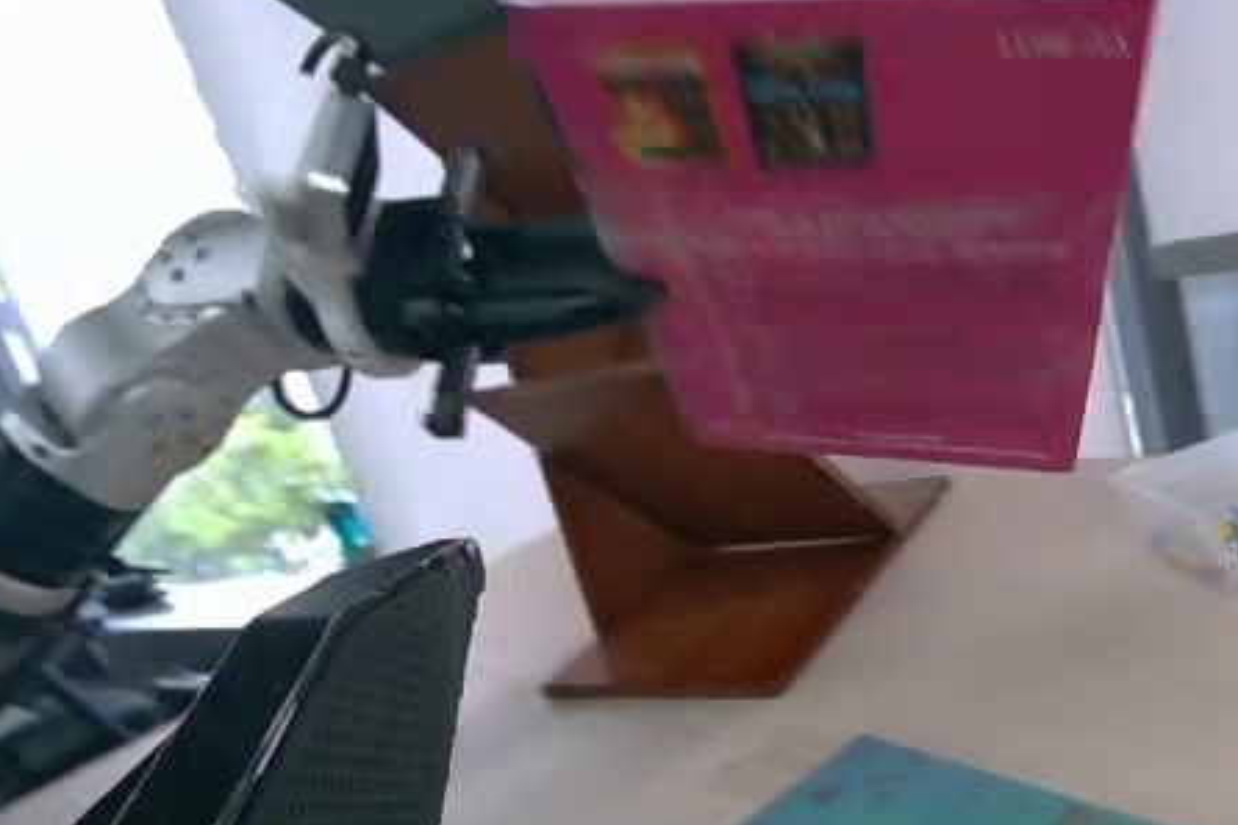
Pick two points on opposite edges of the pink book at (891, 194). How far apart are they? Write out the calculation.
Actual span: about 17.3 cm
Opposite edges: (595, 210), (1124, 182)
Span in pixels = sqrt((1124 - 595)^2 + (210 - 182)^2) = 530 px
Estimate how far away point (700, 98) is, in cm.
32.4
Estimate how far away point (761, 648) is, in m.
0.620
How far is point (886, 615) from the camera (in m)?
0.635
